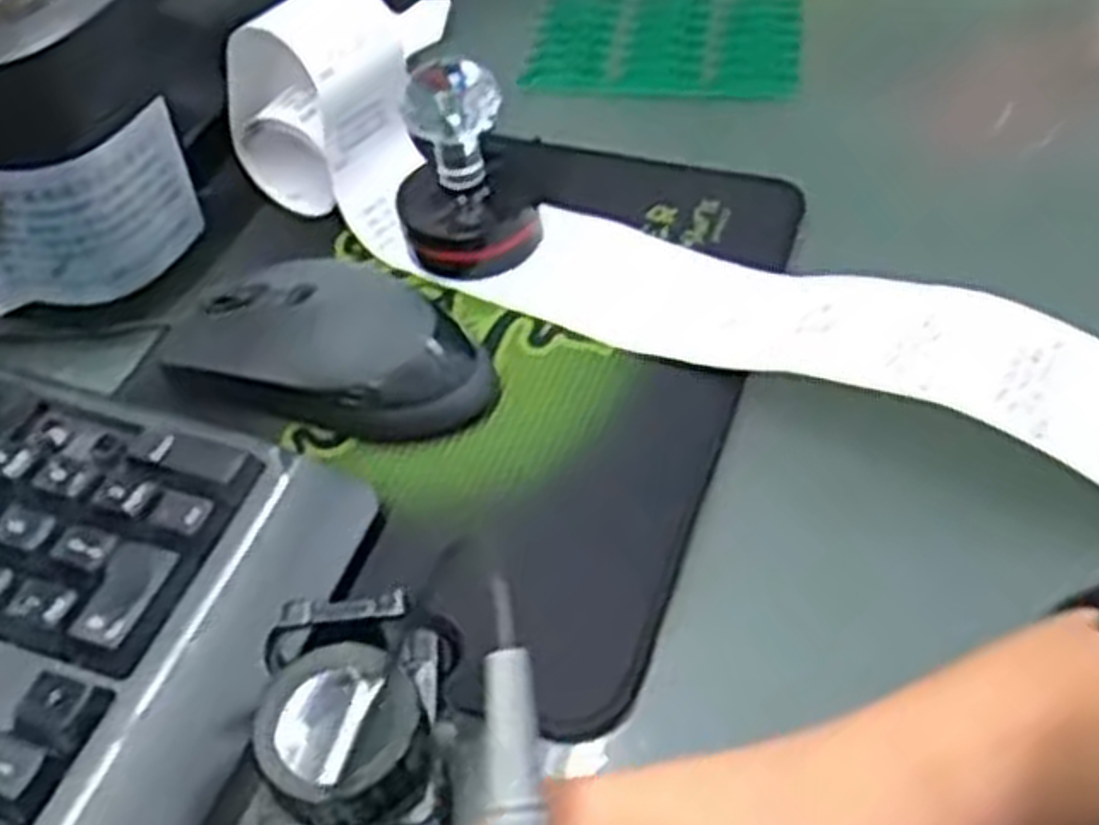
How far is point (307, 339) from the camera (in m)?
0.415
